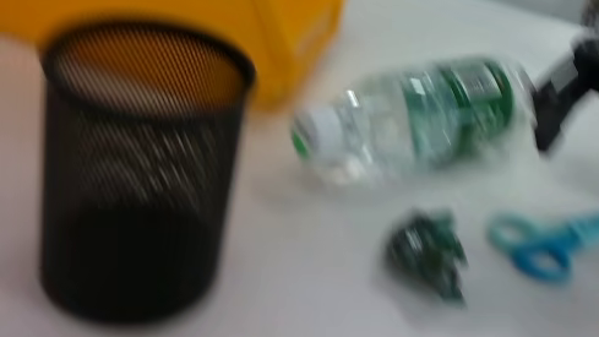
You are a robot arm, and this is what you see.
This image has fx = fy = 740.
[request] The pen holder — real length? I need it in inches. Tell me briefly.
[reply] About 5.0 in.
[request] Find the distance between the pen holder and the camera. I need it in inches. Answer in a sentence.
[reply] It's about 11.0 in away.
